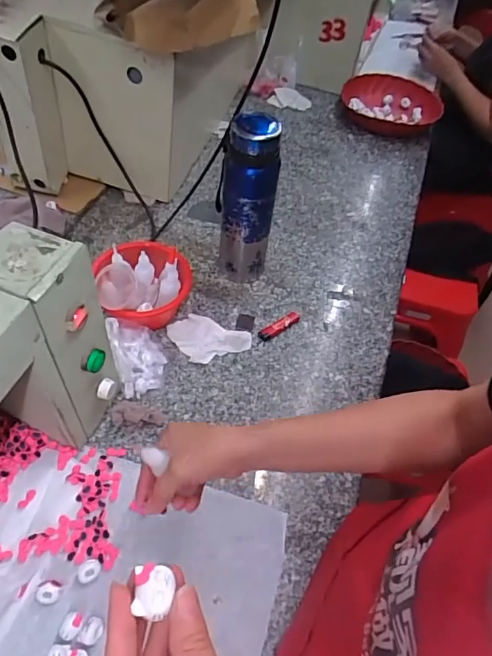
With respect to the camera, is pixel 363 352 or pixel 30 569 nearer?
pixel 30 569

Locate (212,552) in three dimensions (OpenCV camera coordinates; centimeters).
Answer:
(-4.0, 27.1, 58.3)

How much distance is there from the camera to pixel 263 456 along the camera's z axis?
0.442 m

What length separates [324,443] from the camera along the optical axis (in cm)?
44.4

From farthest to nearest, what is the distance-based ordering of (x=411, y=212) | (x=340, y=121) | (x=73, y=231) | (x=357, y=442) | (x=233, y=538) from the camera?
(x=340, y=121) → (x=411, y=212) → (x=73, y=231) → (x=233, y=538) → (x=357, y=442)

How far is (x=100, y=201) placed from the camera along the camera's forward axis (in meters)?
0.950

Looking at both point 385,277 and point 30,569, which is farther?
point 385,277

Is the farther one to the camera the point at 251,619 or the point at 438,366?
the point at 438,366

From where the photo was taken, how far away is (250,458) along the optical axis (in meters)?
0.441

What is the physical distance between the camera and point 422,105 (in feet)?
3.956

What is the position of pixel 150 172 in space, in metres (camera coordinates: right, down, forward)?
(-0.182, -0.296, 0.922)

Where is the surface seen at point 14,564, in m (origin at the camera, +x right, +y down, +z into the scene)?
(-0.256, 0.262, 0.536)

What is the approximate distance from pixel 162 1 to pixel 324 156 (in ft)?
1.574

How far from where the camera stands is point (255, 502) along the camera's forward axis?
2.033 feet

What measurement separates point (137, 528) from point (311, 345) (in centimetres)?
37.2

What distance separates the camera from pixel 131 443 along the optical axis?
65.0 cm

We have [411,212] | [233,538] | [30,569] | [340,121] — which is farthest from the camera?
[340,121]

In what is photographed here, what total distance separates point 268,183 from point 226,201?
0.068 meters

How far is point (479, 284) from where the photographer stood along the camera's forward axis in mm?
1275

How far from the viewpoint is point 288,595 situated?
55.6 centimetres

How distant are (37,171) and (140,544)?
667 mm

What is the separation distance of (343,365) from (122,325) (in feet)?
1.133

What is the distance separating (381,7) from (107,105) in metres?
1.065
